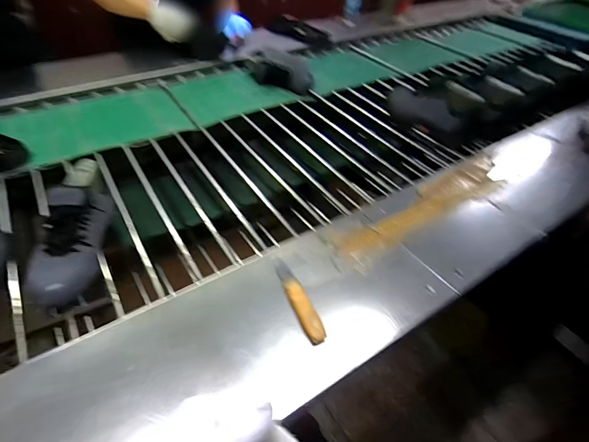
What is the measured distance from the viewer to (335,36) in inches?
58.54

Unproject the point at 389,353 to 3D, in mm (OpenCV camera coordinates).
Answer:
(335, 474, 1277)

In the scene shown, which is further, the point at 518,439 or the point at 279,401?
the point at 518,439

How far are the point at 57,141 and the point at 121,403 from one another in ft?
2.32

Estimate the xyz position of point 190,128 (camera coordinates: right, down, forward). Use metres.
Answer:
(-0.294, -0.259, 0.938)

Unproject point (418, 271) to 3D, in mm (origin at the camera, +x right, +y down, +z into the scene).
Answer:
(214, 88, 630)

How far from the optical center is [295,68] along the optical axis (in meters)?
1.14

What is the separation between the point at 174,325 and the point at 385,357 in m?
0.98

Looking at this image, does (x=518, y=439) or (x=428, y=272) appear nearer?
(x=428, y=272)

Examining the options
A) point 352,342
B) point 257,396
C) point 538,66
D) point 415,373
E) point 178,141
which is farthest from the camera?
point 538,66

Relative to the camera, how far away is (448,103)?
0.99 metres

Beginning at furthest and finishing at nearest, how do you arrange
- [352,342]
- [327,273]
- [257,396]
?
[327,273], [352,342], [257,396]

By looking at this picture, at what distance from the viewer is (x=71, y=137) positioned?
2.748 feet

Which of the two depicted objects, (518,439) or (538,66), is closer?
(518,439)

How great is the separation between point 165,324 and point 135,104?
0.74 m

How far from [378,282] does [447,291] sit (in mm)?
114

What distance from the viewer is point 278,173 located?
841 mm

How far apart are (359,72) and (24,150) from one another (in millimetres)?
1121

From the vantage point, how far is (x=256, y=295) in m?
0.53

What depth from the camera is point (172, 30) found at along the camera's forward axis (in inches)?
44.53

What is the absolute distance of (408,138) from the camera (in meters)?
1.03

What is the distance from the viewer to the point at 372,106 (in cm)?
113.7

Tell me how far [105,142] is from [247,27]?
770 mm
